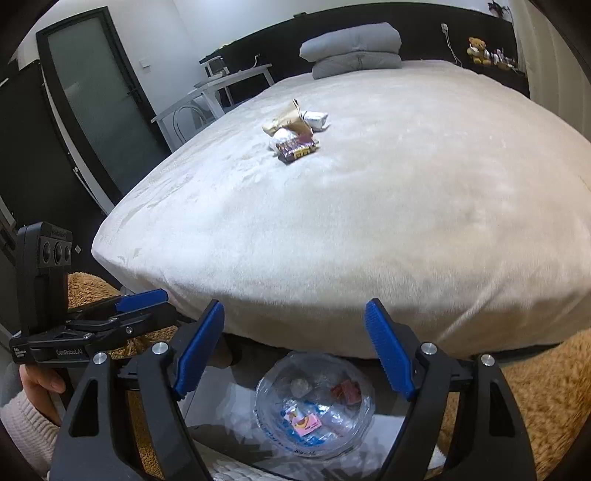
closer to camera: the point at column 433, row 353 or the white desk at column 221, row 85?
The point at column 433, row 353.
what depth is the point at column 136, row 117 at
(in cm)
Roughly 117.8cm.
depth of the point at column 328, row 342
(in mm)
About 256mm.
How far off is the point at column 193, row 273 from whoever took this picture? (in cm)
Its depth is about 27.7cm.
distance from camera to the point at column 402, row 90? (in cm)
Estimated at 48.7cm.
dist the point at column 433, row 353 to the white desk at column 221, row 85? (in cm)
Approximately 153.7cm.
